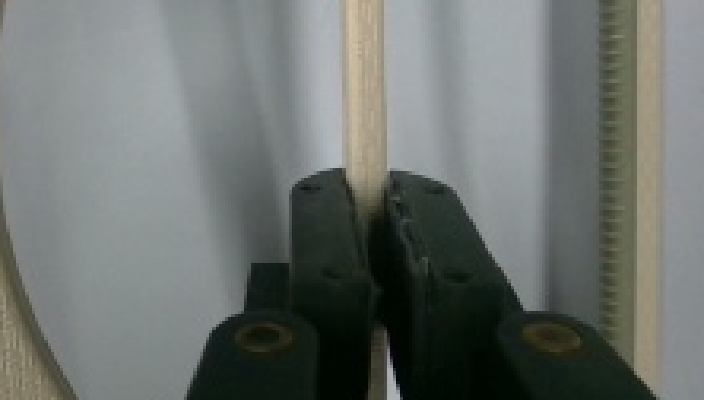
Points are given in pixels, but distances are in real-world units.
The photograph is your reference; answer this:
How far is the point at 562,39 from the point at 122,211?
9.6 centimetres

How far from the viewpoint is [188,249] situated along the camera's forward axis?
14.4 cm

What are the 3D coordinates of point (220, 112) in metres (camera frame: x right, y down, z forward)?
(-0.027, -0.018, 0.140)

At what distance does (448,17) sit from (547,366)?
0.085 meters

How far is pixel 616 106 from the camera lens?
0.419ft

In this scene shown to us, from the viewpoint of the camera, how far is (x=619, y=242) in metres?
0.123

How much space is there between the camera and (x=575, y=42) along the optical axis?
133 millimetres

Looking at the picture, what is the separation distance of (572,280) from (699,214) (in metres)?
0.027

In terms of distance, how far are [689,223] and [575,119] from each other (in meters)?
0.029

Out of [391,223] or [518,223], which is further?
[518,223]

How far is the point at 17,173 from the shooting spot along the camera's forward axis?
146 millimetres

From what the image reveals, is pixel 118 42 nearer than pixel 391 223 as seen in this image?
No

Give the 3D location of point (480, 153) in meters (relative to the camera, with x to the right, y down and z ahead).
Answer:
(0.025, -0.009, 0.136)

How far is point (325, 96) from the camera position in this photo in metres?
0.138

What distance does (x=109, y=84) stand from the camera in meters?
0.142

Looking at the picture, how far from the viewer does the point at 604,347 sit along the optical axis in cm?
6.9

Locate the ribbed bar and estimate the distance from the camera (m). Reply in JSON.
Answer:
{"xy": [629, 58], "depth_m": 0.115}

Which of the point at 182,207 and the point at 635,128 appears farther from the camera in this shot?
the point at 182,207
